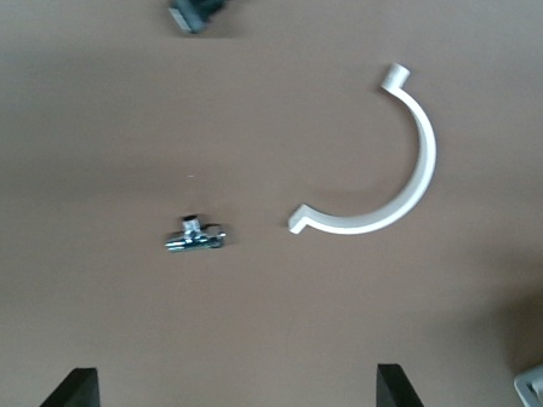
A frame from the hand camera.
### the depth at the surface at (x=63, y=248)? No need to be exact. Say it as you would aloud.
twenty inches

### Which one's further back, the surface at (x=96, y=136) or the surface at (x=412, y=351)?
the surface at (x=412, y=351)

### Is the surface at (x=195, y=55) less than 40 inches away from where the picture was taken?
yes

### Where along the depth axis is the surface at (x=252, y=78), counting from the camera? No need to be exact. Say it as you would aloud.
eighteen inches

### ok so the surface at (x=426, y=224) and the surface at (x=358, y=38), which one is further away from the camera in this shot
the surface at (x=426, y=224)

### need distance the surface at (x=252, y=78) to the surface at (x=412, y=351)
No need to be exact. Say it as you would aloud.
fifteen inches

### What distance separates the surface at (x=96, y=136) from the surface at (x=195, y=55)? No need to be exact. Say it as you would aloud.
five inches

